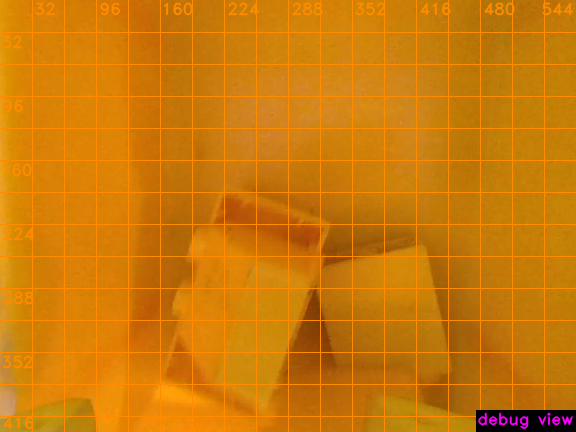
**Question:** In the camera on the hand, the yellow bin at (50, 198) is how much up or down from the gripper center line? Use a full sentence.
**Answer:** Seen from the wrist camera, the yellow bin at (50, 198) sits off the gripper axis vertically, at 38 mm up.

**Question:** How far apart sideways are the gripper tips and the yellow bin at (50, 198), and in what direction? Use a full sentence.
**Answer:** The sideways correction needed to align the end effector with the yellow bin at (50, 198) is 38 mm left.

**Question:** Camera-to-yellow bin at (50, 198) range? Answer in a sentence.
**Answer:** The camera's distance to the yellow bin at (50, 198) comes out to 98 mm.

